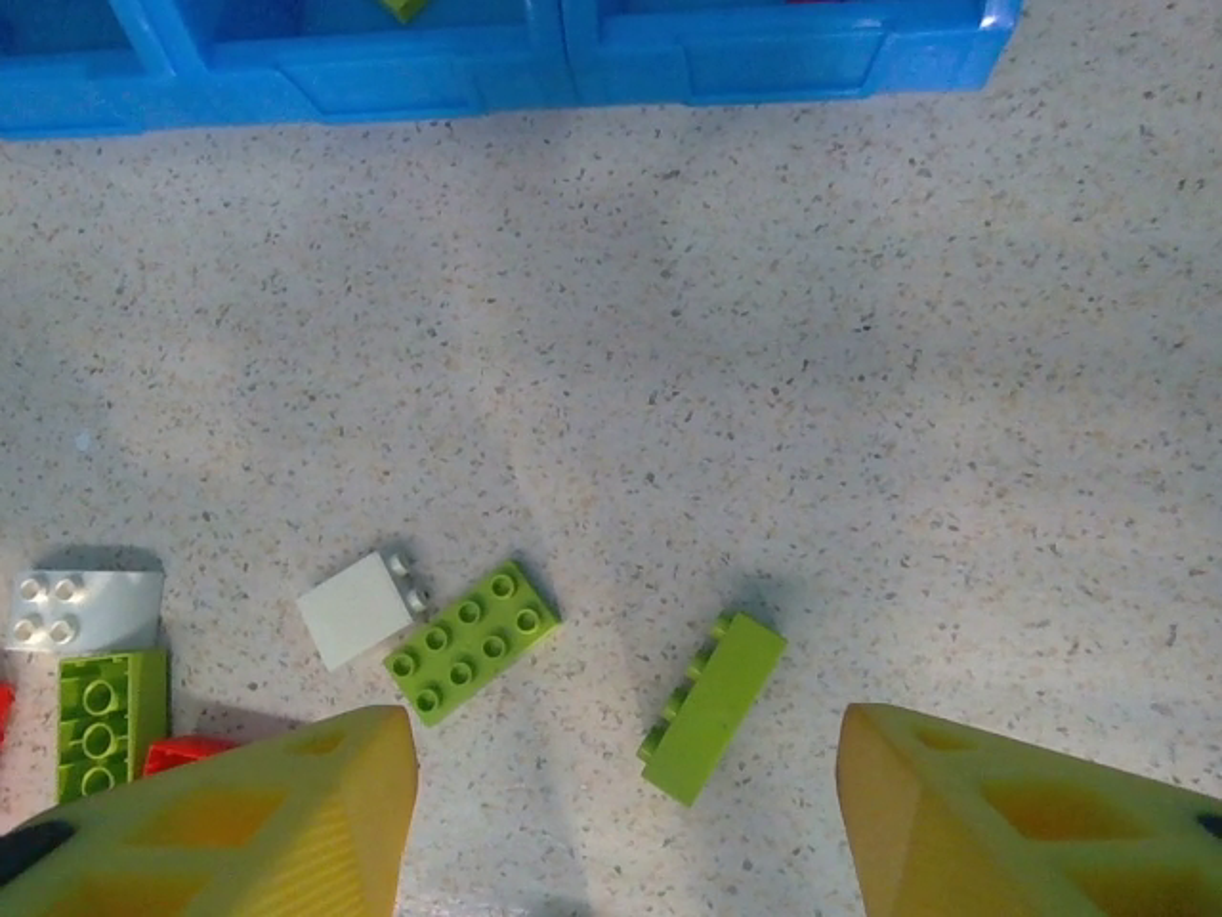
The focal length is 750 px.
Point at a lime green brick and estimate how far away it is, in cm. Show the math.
Position in the image: (713, 707)
Edges: (659, 787), (760, 623)
Apparent span = sqrt((760 - 659)**2 + (787 - 623)**2) = 193 px
Real span ~ 6.3 cm
Distance = focal length * real span / apparent span = 750 * 6.3 / 193 = 24.5 cm
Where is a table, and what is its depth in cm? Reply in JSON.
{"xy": [860, 383], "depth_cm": 28.8}
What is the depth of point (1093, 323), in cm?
28.0
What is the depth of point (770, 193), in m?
0.305
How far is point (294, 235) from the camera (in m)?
0.332
